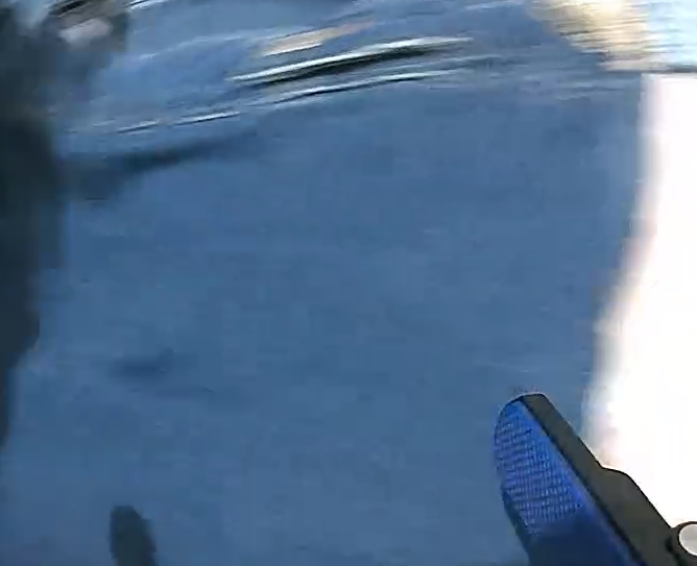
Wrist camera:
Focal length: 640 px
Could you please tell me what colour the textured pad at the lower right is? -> The textured pad is blue.
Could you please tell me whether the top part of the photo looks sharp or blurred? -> The top part of the photo looks blurred.
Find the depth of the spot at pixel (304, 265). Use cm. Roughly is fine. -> 21 centimetres.
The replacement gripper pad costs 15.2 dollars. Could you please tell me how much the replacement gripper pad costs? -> The replacement gripper pad costs 15.2 dollars.
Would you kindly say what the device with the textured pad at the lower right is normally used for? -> It is normally used for gripping and holding objects.
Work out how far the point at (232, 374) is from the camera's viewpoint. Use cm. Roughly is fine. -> 19 centimetres.
